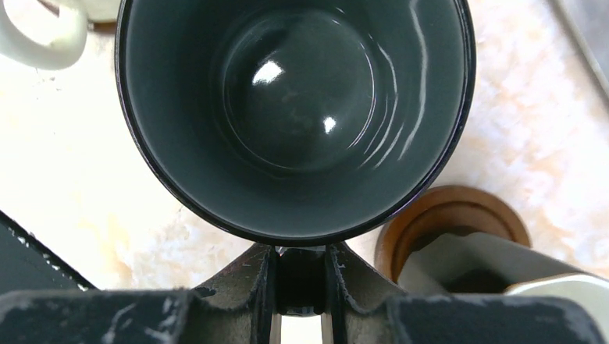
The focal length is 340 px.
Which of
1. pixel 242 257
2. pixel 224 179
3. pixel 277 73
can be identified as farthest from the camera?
pixel 277 73

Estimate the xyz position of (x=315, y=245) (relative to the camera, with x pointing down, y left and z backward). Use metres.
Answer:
(0.025, -0.004, -0.114)

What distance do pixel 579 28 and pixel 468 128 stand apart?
0.310 feet

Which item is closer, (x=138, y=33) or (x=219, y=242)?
(x=138, y=33)

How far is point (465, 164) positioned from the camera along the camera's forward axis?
23.4 centimetres

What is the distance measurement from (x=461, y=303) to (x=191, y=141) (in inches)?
4.49

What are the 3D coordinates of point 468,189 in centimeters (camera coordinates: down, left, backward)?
(1.2, -11.3, -22.8)

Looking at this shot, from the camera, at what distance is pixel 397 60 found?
13.9 centimetres

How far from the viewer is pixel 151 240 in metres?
0.241

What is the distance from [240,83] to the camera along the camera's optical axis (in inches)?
6.02

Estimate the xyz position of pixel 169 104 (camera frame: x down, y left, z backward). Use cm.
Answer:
(-2.4, 4.8, -12.3)

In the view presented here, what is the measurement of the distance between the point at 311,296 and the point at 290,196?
4.0 cm

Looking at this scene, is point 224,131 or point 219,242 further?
point 219,242

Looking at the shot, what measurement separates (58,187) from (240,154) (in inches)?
6.68

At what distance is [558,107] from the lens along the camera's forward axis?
0.230 m

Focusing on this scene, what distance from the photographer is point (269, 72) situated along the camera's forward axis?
0.155 metres

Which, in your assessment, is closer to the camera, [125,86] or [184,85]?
[125,86]

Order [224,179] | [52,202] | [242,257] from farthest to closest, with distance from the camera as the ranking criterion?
[52,202]
[224,179]
[242,257]

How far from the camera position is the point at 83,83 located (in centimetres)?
23.0

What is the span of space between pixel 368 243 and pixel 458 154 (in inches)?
3.54

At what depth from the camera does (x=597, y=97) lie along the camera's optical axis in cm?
22.9

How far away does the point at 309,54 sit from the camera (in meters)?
0.154

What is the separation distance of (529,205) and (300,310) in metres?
0.207
